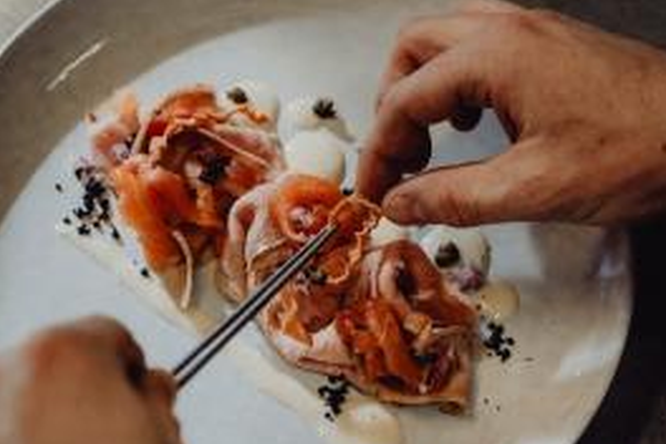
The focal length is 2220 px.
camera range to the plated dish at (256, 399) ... 83 cm
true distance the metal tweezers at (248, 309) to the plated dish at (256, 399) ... 4 cm
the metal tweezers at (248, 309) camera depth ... 81 cm
